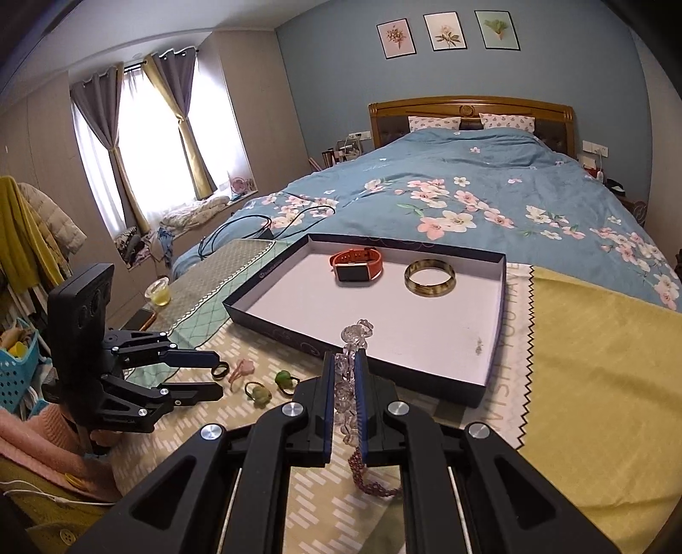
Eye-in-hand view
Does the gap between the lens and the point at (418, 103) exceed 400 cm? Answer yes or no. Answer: no
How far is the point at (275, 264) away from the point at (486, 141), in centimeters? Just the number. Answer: 175
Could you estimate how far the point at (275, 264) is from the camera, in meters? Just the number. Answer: 0.37
